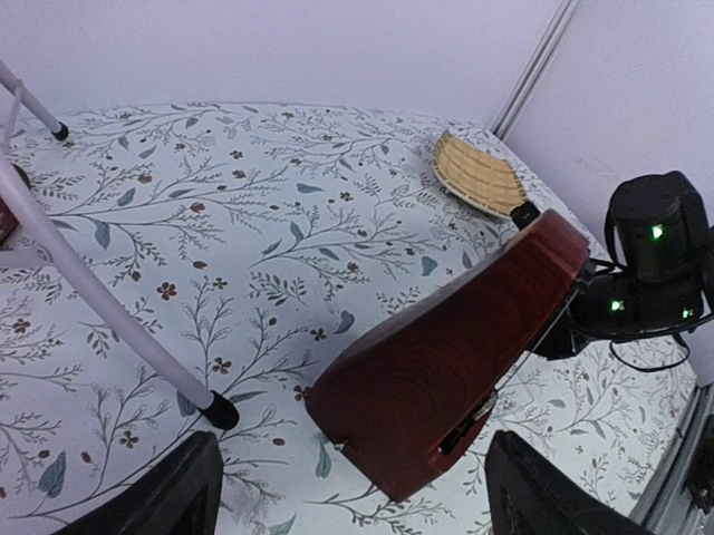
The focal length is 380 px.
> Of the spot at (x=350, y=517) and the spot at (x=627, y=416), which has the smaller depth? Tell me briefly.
The spot at (x=350, y=517) is closer.
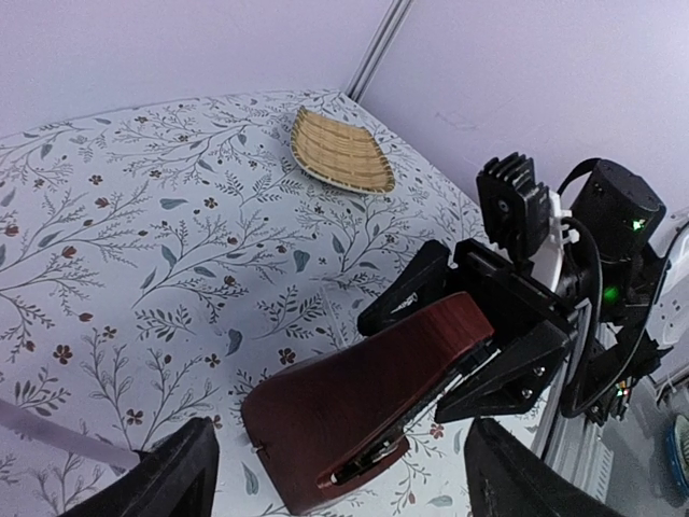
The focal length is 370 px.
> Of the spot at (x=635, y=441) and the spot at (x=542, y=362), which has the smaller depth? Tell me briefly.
The spot at (x=542, y=362) is closer.
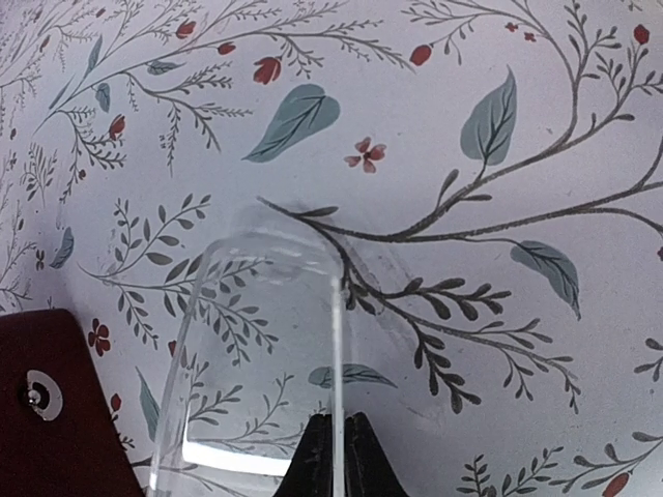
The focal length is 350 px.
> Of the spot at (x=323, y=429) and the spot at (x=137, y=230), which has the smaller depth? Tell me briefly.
The spot at (x=323, y=429) is closer.
